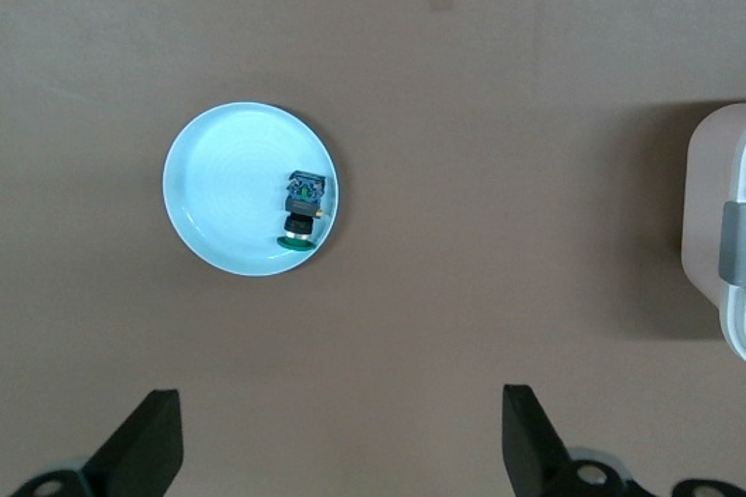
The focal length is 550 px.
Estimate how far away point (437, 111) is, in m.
0.554
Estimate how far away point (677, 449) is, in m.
0.613
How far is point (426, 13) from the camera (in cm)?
53.5
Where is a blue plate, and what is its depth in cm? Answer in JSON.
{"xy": [236, 153], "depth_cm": 57.3}
